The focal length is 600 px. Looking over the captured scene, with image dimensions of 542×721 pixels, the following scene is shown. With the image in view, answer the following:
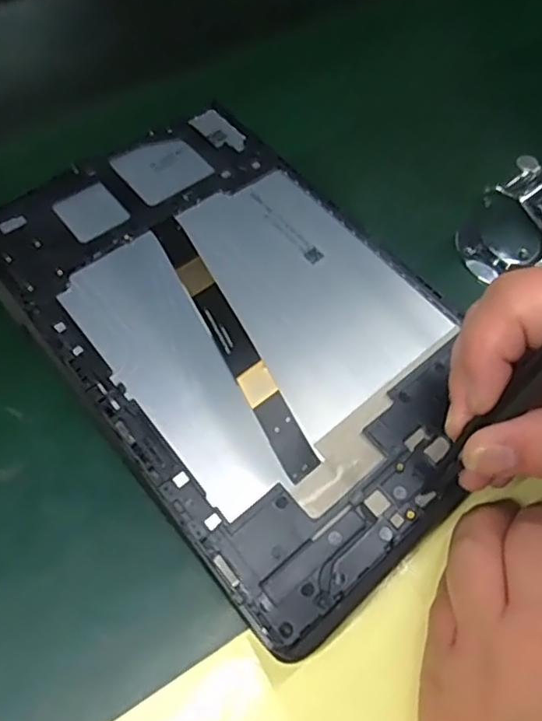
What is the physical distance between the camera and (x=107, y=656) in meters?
0.23

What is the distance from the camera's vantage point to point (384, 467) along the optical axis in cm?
23.7

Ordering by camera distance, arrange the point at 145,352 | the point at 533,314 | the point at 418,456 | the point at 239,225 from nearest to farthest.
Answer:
the point at 533,314, the point at 418,456, the point at 145,352, the point at 239,225

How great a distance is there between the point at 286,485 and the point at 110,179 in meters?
0.18

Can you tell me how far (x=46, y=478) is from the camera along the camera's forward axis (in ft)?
0.86

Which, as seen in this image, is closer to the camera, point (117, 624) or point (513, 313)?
point (513, 313)

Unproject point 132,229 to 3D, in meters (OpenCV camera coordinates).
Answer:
(-0.068, -0.065, 0.295)

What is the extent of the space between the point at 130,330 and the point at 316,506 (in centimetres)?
11.1

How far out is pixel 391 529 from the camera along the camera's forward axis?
8.89 inches

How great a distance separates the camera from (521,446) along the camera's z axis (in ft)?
0.64

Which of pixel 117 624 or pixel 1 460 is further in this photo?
pixel 1 460

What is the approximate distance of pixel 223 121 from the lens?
13.03 inches

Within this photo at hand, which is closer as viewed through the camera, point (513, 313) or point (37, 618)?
point (513, 313)

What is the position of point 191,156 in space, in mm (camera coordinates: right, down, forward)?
(-43, -111, 320)

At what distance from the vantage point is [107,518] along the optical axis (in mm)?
256

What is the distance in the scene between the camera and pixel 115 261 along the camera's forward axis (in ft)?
0.94

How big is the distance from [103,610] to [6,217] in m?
0.19

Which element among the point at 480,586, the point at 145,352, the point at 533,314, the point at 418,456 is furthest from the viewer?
the point at 145,352

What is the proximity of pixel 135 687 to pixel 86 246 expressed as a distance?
18.5 centimetres

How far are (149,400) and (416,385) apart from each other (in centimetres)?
11.1

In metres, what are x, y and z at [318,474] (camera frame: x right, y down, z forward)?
(0.019, 0.044, 0.238)

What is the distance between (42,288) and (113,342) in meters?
0.04

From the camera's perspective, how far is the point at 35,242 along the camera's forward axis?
0.29 metres
